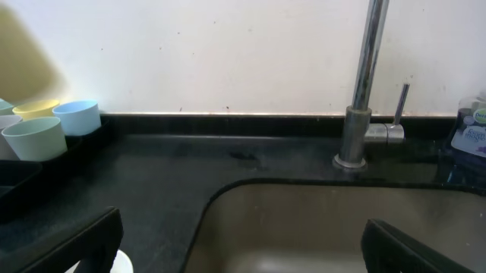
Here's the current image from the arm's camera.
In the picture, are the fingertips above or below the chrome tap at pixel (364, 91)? Below.
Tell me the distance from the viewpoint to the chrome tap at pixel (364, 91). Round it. 15 inches.
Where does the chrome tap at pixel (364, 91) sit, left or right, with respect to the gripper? Right.
